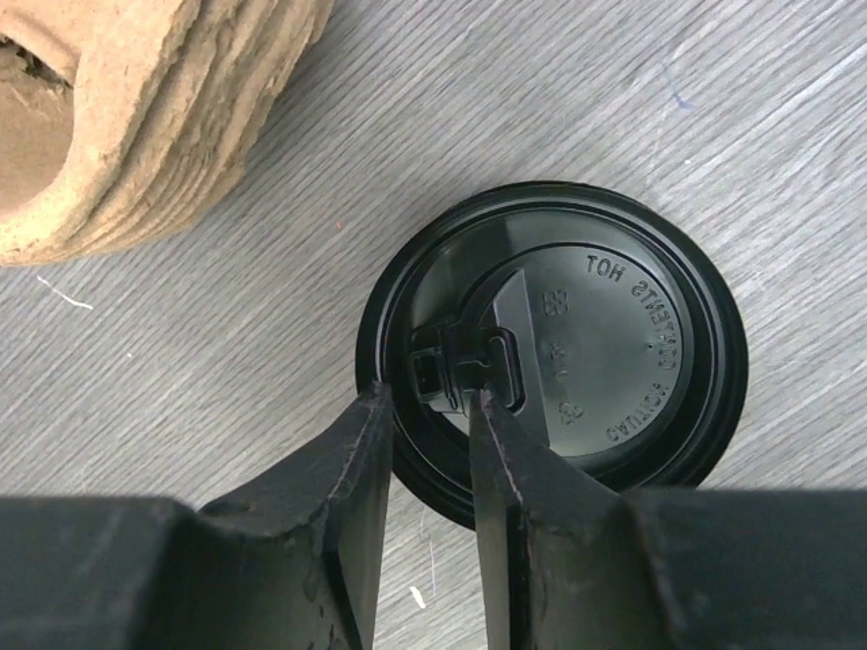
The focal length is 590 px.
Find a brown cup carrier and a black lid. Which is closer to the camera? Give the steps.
Brown cup carrier: pixel (134, 125), depth ≈ 8.9 cm
Black lid: pixel (550, 298), depth ≈ 15.4 cm
Comparison: 8.9 < 15.4
Closer: brown cup carrier
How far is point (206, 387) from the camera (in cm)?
18.7
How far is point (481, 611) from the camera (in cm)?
19.2
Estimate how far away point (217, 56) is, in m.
0.097
